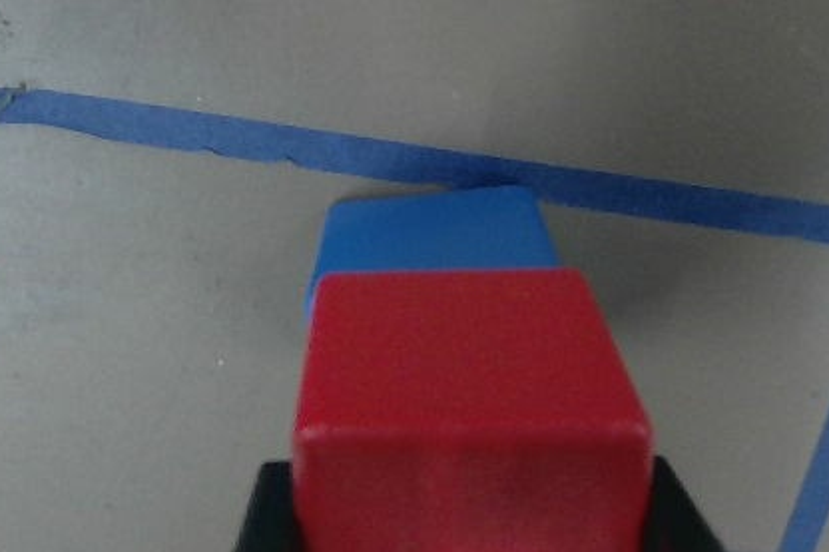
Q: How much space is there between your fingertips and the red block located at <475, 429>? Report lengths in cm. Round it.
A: 4 cm, roughly.
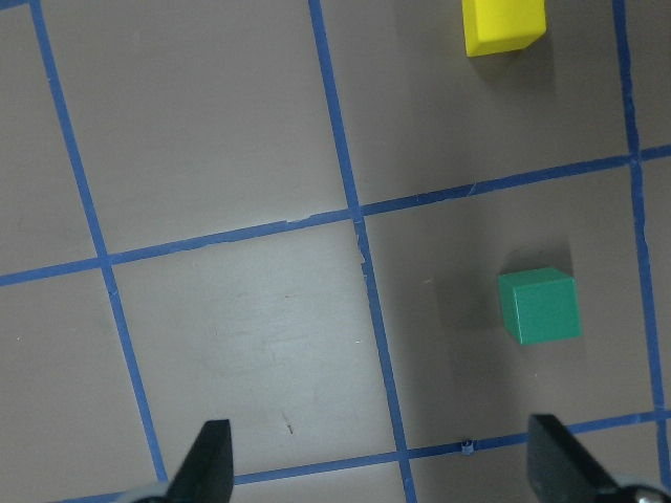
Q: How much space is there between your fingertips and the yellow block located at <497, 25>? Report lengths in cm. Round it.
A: 31 cm, roughly.
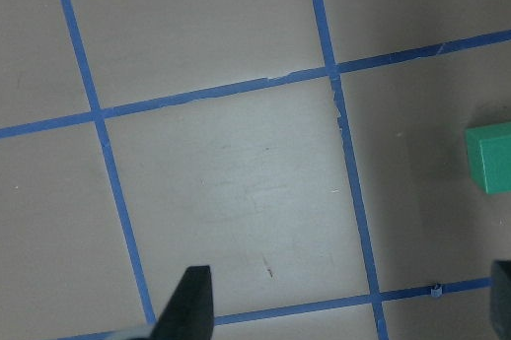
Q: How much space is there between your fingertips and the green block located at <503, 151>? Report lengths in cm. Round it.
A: 27 cm, roughly.
